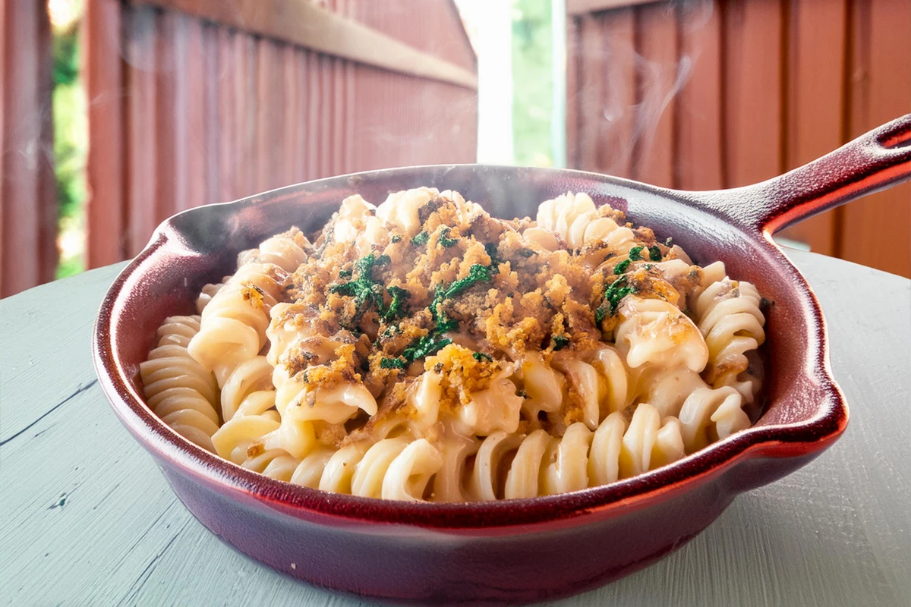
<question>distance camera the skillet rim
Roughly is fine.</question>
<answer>0.24m.</answer>
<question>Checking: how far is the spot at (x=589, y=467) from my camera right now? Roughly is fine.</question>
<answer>0.29m.</answer>
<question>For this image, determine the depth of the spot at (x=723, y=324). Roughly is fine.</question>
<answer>0.33m.</answer>
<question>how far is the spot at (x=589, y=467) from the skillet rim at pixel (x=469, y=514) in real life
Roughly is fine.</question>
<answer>0.06m.</answer>
